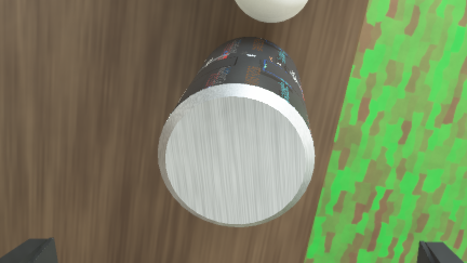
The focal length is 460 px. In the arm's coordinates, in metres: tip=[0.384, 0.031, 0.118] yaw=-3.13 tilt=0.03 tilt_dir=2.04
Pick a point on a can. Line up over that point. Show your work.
Can: at (239, 136)
Where the gripper would land: (251, 140)
Error right in the picture: about -0.005 m
Error up in the picture: about 0.002 m
Picture right, in the arm's axes = (cos(yaw), sin(yaw)) = (cos(-3.13), sin(-3.13)) = (-1.000, -0.012)
Picture up, in the arm's axes = (-sin(yaw), cos(yaw)) = (0.012, -1.000)
Move = error right * picture right + error up * picture up = -0.005 * (-1.000, -0.012) + 0.002 * (0.012, -1.000) = (0.005, -0.002) m
New position = tip + move = (0.384, 0.031) + (0.005, -0.002) = (0.389, 0.029) m
Length of the move = sqrt(0.005^2 + (-0.002)^2) = 0.005 m
Lined up already (within 0.02 m)? 0.005 < 0.02, so yes
